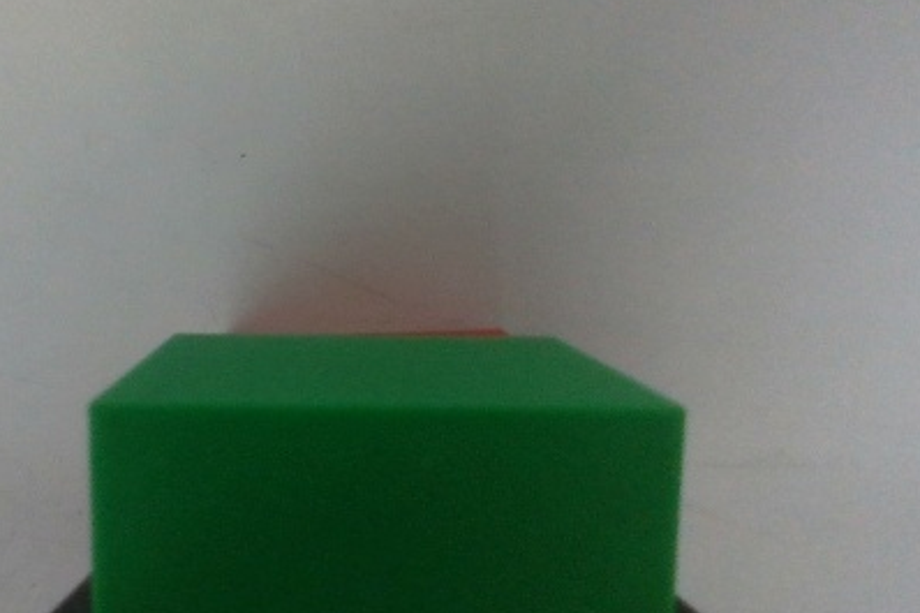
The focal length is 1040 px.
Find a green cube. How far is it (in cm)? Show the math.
Location: (389, 503)
Edge pixels: (95, 565), (673, 565)
Apparent size = 673 - 95 = 578 px
True size ~ 5.3 cm
Distance from the camera = focal length * true size / apparent size = 1040 * 5.3 / 578 = 9.5 cm
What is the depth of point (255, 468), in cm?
9.6
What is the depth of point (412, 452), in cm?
9.6
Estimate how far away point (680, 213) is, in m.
0.19
